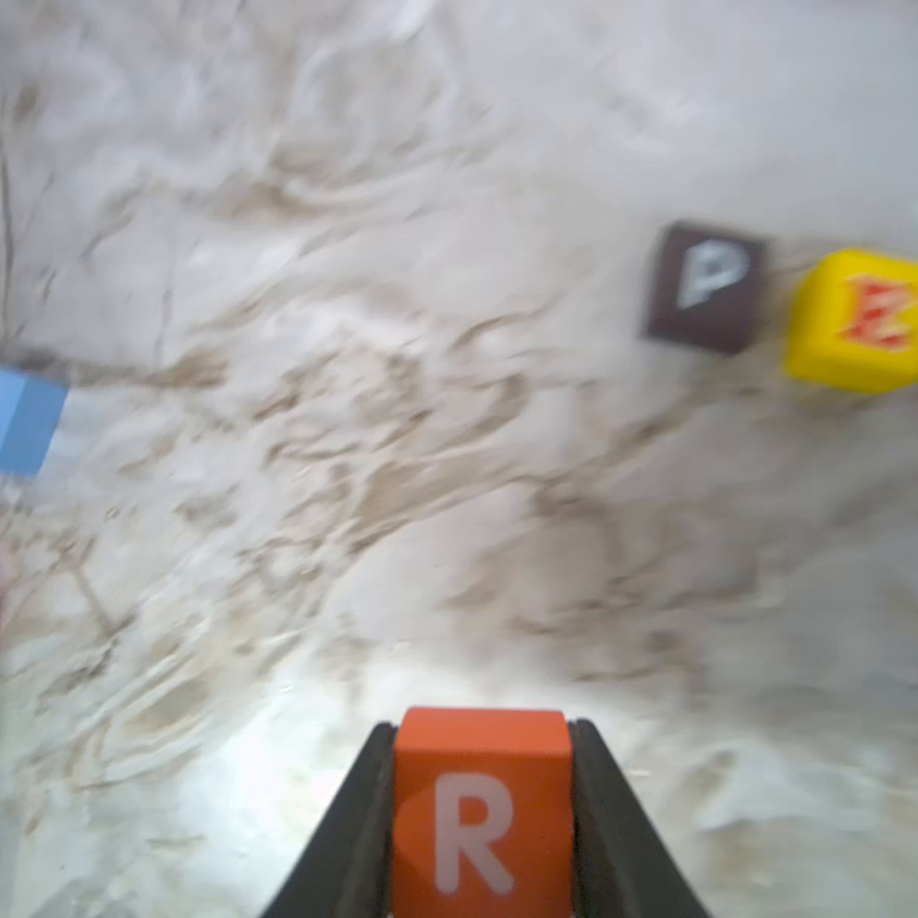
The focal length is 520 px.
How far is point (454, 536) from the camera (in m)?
0.159
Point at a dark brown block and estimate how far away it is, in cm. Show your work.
Pixel: (711, 262)
Endpoints: (654, 276), (761, 300)
Apparent size = √((761 − 654)² + (300 − 276)²) = 110 px
Actual size ≈ 3.0 cm
Distance = focal length × actual size / apparent size = 520 × 3.0 / 110 = 14.2 cm
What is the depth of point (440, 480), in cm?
16.1
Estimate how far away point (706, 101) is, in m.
0.170
